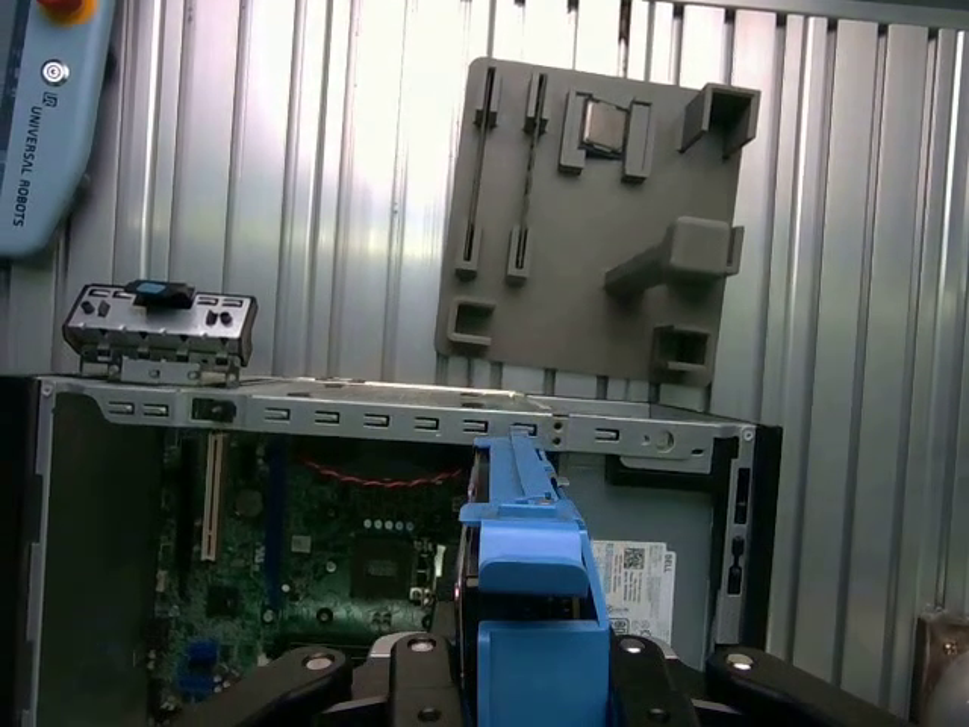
Input: The square chip near [382, 561] — depth?
Output: about 42.2 cm
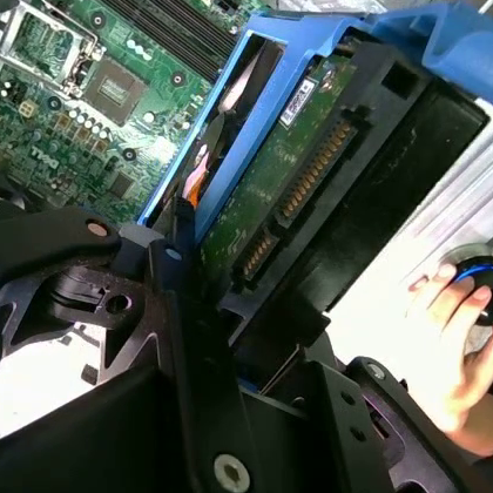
Input: The square chip near [115, 89] — depth?
Output: about 37.8 cm
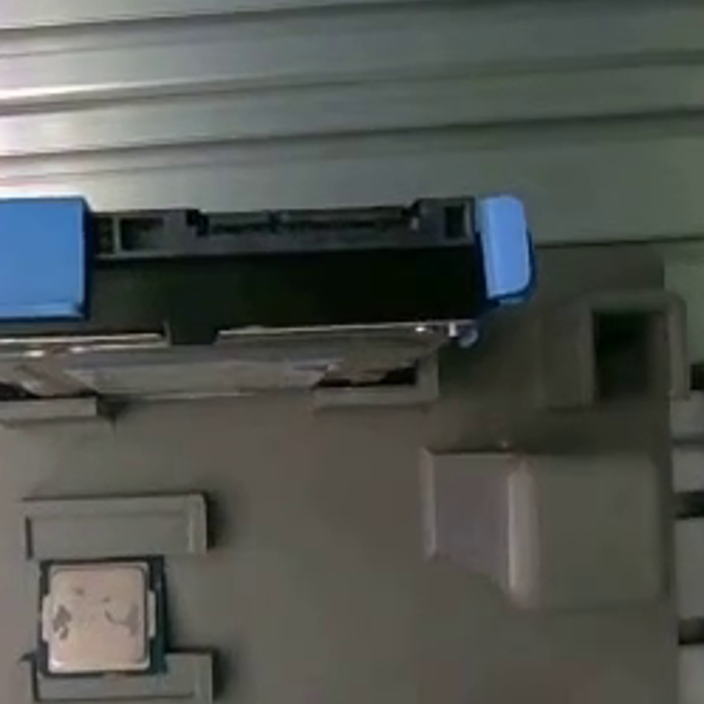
Input: The processor chip near [100, 620] — depth?
Output: about 33.3 cm
